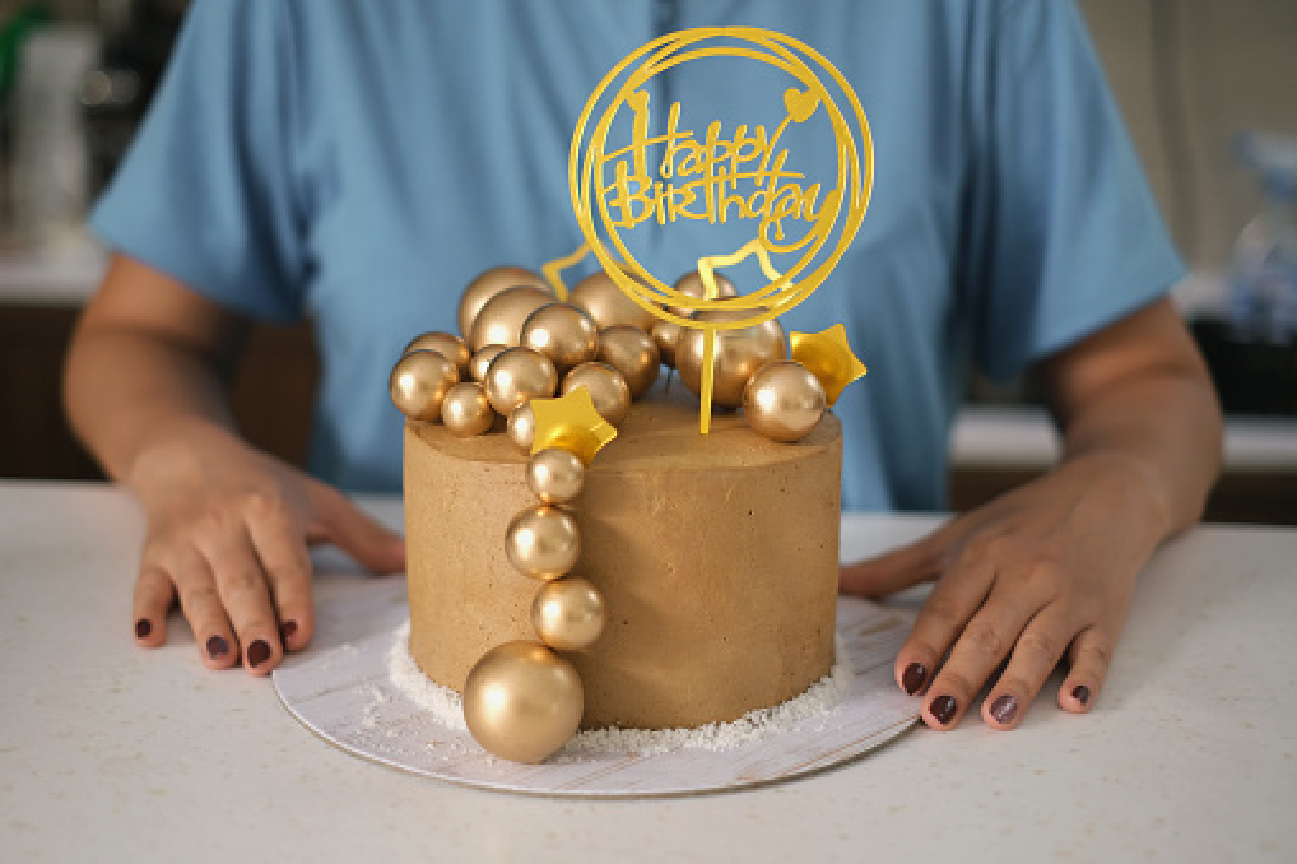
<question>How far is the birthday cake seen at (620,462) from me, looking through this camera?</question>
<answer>Roughly 79.2cm.</answer>
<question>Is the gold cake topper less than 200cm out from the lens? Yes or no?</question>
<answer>Yes.</answer>
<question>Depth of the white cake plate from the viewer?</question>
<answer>Roughly 78.6cm.</answer>
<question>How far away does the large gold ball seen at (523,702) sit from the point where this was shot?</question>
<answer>Roughly 76.7cm.</answer>
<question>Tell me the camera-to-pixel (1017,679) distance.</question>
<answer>Roughly 83.5cm.</answer>
